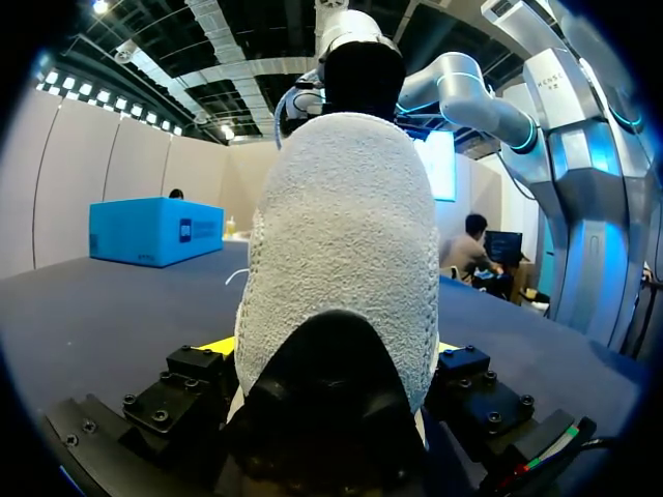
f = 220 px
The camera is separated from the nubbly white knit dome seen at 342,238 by 7 cm.
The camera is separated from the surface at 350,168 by 7 cm.
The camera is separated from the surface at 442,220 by 201 cm.
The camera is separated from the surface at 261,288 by 7 cm.
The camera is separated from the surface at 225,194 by 250 cm.
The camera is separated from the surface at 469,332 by 19 cm.
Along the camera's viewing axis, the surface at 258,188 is 243 cm out.
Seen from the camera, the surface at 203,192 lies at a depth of 232 cm.
